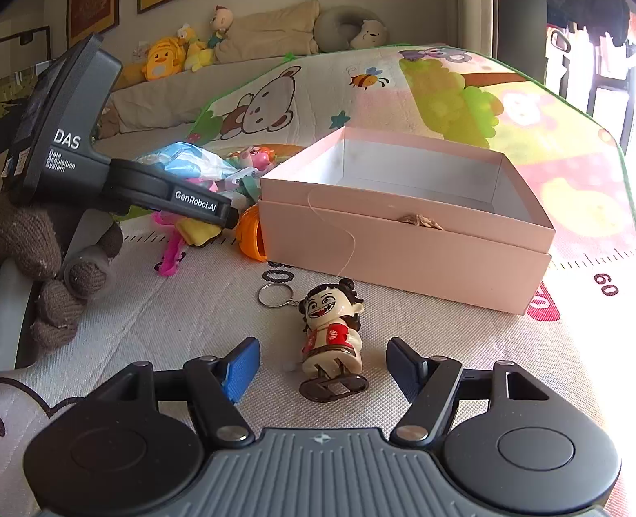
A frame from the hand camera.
Query: How long would a straight line from the box at (404, 237) to the play mat at (175, 318) be?
Result: approx 6.2 inches
Query: Give me the depth of the play mat at (175, 318).
Result: Roughly 7.3 inches.
Query: Now find how far the spot at pixel (208, 382) is from the doll keychain at (332, 337).
Result: ~2.5 inches
Query: What's the z-distance of the doll keychain at (332, 337) from the camera?
Result: The camera is 5.0 inches from the doll keychain at (332, 337).
Query: How far from the spot at pixel (460, 196) is the spot at pixel (296, 390)?
Result: Roughly 11.7 inches.
Query: nearer the camera? the box at (404, 237) or the spot at pixel (296, 390)
Result: The spot at pixel (296, 390), by the look of it.
